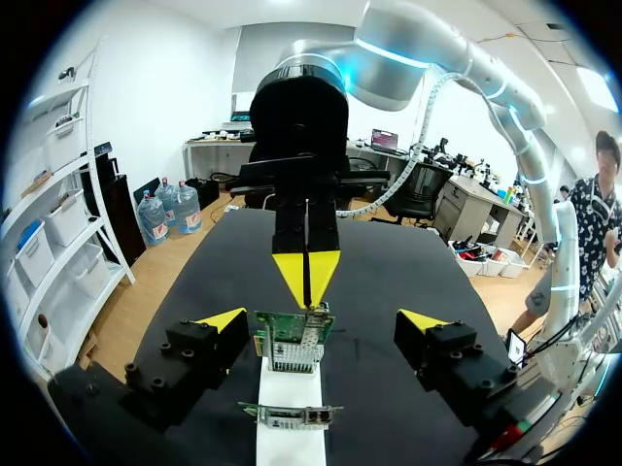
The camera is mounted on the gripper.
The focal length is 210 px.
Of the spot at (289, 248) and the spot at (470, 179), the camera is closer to the spot at (289, 248).
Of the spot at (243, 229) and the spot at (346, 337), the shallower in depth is the spot at (346, 337).
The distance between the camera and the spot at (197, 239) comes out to 1.622m.
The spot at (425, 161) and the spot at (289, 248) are 2.379m apart.
